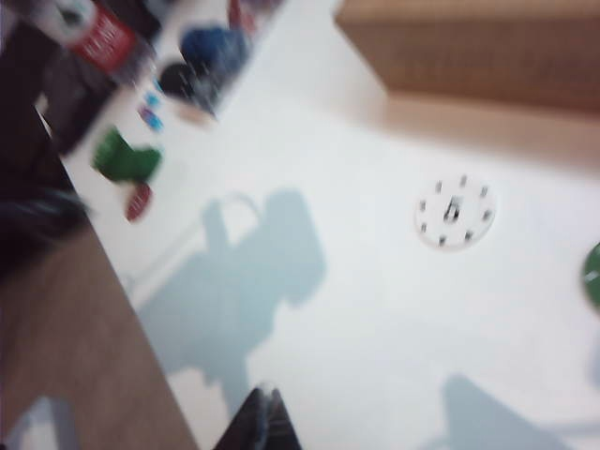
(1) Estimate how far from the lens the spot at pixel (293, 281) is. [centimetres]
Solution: 25.8 cm
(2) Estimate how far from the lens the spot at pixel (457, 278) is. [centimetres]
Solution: 19.7 cm
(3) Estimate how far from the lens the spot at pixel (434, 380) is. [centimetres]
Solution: 18.5 cm
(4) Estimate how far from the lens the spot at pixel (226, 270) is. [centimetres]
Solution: 30.2 cm
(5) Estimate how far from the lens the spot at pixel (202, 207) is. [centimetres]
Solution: 35.3 cm
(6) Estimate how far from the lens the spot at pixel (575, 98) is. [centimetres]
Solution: 18.3 cm
